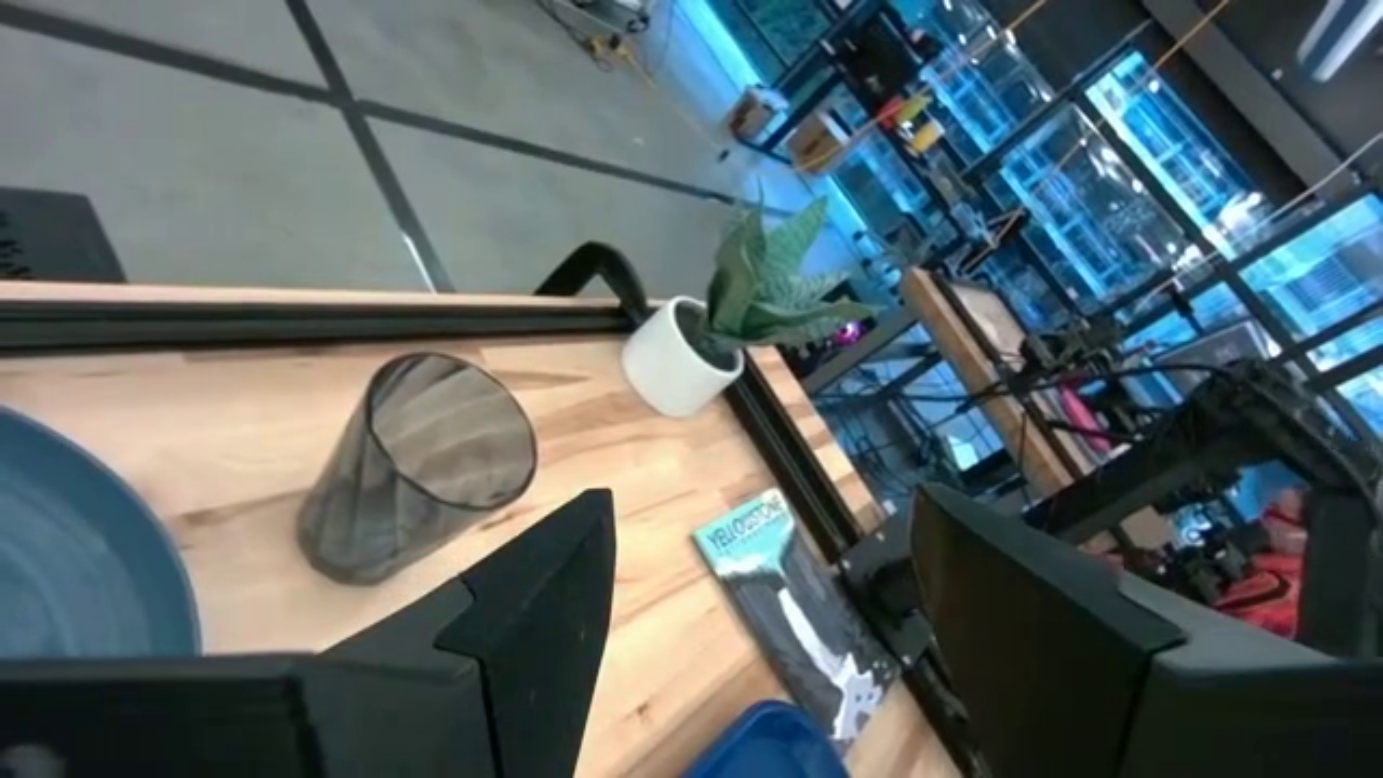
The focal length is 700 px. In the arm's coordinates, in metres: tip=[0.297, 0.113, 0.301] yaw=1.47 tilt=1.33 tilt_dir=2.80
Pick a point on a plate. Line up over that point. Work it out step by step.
Plate: at (63, 573)
Spot straight below the gripper: below the image
Offset right in the image ≈ -0.087 m
Offset up in the image ≈ 0.100 m
Image right, in the arm's axes = (cos(yaw), sin(yaw)) = (cos(1.47), sin(1.47)) = (0.101, 0.995)
Image up, in the arm's axes = (-sin(yaw), cos(yaw)) = (-0.995, 0.101)
Move = offset right · image right + offset up · image up = -0.087 · (0.101, 0.995) + 0.100 · (-0.995, 0.101) = (-0.108, -0.076) m
Goal = tip + move = (0.297, 0.113) + (-0.108, -0.076) = (0.189, 0.037) m
Length of the move = √((-0.108)² + (-0.076)²) = 0.132 m
Already lined up (within 0.02 m)? 0.132 ≥ 0.02, so no
